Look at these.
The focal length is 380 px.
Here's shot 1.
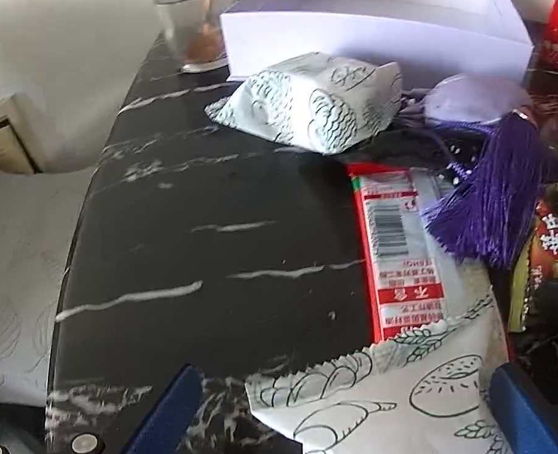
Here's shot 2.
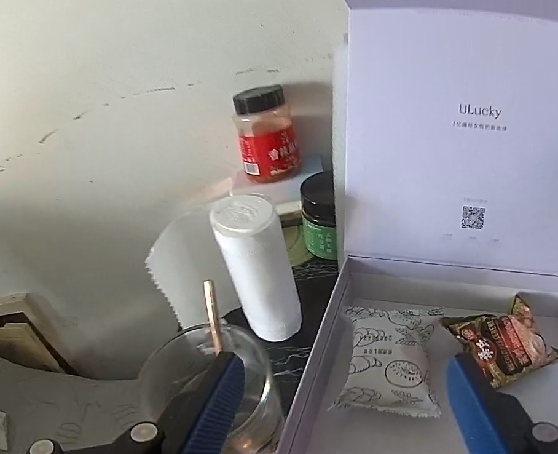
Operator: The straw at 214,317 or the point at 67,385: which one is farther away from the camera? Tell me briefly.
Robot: The point at 67,385 is the farther one.
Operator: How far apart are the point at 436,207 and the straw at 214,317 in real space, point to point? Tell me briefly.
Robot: Best guess: 19.9 centimetres.
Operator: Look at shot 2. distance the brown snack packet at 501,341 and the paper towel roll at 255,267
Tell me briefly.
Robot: My estimate is 21.1 centimetres.
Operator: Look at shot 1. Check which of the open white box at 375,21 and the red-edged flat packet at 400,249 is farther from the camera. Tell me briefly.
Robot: The open white box is further.
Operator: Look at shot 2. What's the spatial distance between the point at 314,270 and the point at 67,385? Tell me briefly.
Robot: The distance is about 63.3 centimetres.
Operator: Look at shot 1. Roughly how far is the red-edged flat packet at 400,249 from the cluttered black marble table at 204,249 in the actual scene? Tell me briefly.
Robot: 9.7 centimetres
